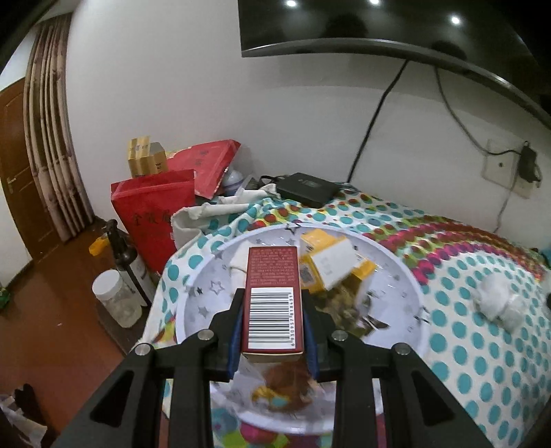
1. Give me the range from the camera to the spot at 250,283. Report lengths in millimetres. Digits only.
111
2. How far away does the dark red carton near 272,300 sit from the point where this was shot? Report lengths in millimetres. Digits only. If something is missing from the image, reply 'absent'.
101
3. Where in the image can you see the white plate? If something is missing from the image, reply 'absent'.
406,276
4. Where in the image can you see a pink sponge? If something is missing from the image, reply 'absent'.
absent
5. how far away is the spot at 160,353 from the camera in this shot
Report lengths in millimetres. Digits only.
67
